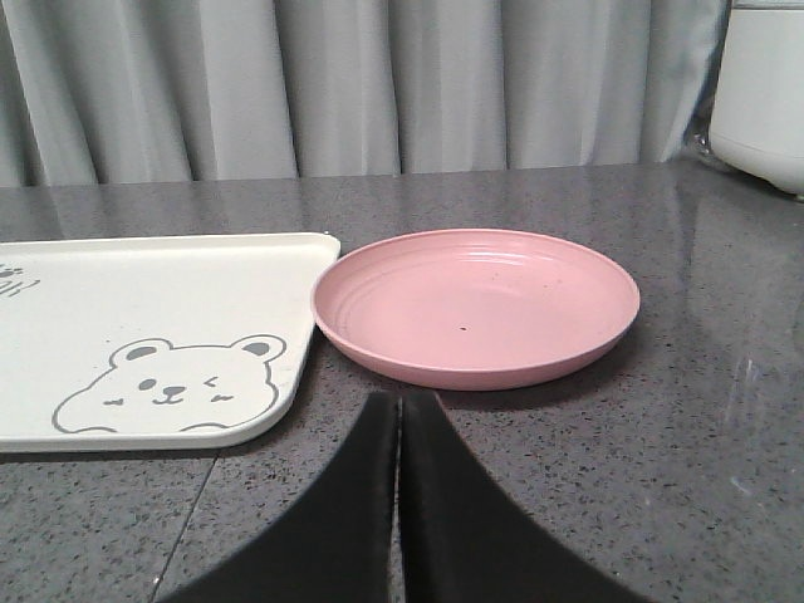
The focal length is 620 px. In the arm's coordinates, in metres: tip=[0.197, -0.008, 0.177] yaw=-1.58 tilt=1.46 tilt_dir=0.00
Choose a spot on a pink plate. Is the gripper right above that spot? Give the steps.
Pink plate: at (479, 310)
Where the gripper would land: below the image
Offset right in the image ≈ 0.049 m
Offset up in the image ≈ 0.253 m
Image right, in the arm's axes = (cos(yaw), sin(yaw)) = (cos(-1.58), sin(-1.58)) = (-0.009, -1.000)
Image up, in the arm's axes = (-sin(yaw), cos(yaw)) = (1.000, -0.009)
Move = offset right × image right + offset up × image up = 0.049 × (-0.009, -1.000) + 0.253 × (1.000, -0.009) = (0.253, -0.051) m
New position = tip + move = (0.197, -0.008) + (0.253, -0.051) = (0.450, -0.059) m
Length of the move = √(0.253² + (-0.051)²) = 0.258 m
Lined up (within 0.02 m)? 0.258 ≥ 0.02, so no
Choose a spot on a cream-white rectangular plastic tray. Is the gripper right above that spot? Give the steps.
Cream-white rectangular plastic tray: at (166, 342)
Where the gripper would land: below the image
Offset right in the image ≈ -0.147 m
Offset up in the image ≈ 0.235 m
Image right, in the arm's axes = (cos(yaw), sin(yaw)) = (cos(-1.58), sin(-1.58)) = (-0.009, -1.000)
Image up, in the arm's axes = (-sin(yaw), cos(yaw)) = (1.000, -0.009)
Move = offset right × image right + offset up × image up = -0.147 × (-0.009, -1.000) + 0.235 × (1.000, -0.009) = (0.236, 0.145) m
New position = tip + move = (0.197, -0.008) + (0.236, 0.145) = (0.433, 0.137) m
Length of the move = √(0.236² + 0.145²) = 0.277 m
Lined up (within 0.02 m)? 0.277 ≥ 0.02, so no
